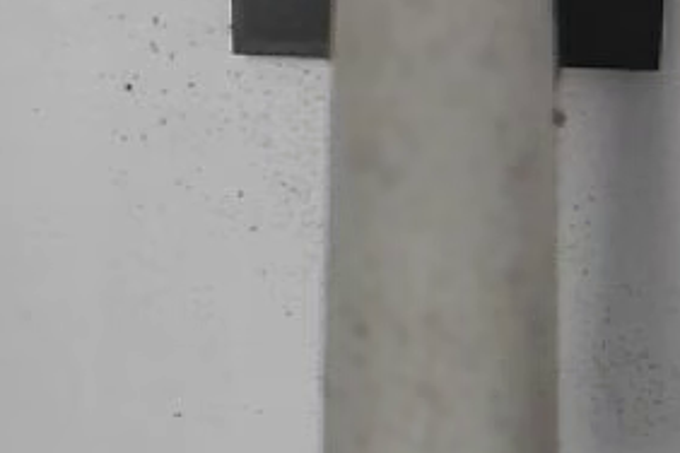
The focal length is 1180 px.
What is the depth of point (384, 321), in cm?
8.4
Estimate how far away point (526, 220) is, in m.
0.086
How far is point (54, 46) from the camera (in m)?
0.218
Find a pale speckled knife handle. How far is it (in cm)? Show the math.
Location: (437, 401)
Edges: (326, 359), (555, 359)
Span in the image = 555 - 326 = 229 px
True span ≈ 1.7 cm
Distance from the camera = focal length × true span / span in the image = 1180 × 1.7 / 229 = 8.8 cm
